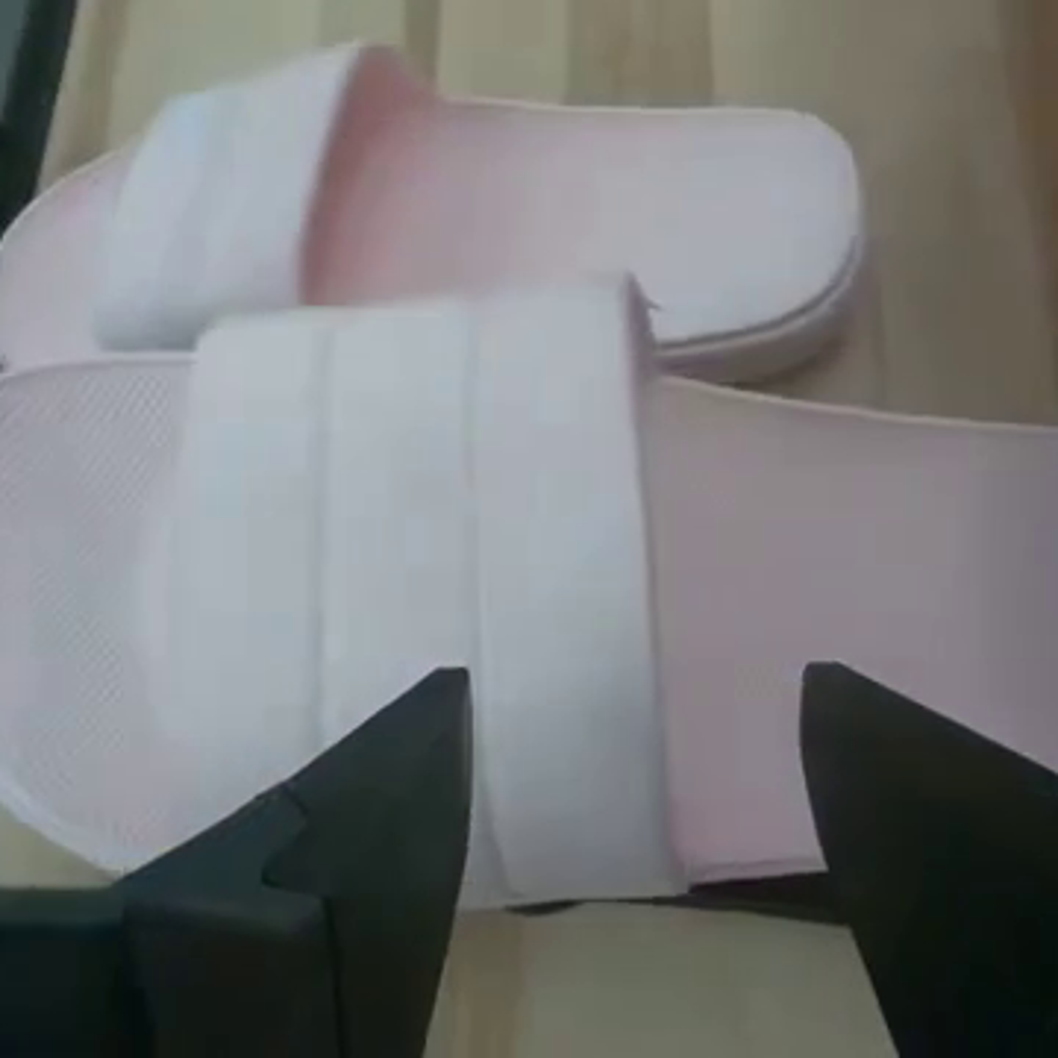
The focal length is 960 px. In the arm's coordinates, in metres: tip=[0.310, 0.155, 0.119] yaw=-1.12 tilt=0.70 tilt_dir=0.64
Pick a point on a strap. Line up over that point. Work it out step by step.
Strap: pixel (415, 559)
Going straight down, the gripper lands at: (657, 721)
Gap right in the picture ≈ -0.034 m
Gap up in the picture ≈ 0.023 m
Picture right, in the arm's axes = (cos(yaw), sin(yaw)) = (cos(-1.12), sin(-1.12)) = (0.436, -0.900)
Picture up, in the arm's axes = (-sin(yaw), cos(yaw)) = (0.900, 0.436)
Move = gap right × picture right + gap up × picture up = -0.034 × (0.436, -0.900) + 0.023 × (0.900, 0.436) = (0.006, 0.041) m
Goal = tip + move = (0.310, 0.155) + (0.006, 0.041) = (0.316, 0.196) m
Length of the move = √(0.006² + 0.041²) = 0.041 m
Already lined up (within 0.02 m)? 0.041 ≥ 0.02, so no
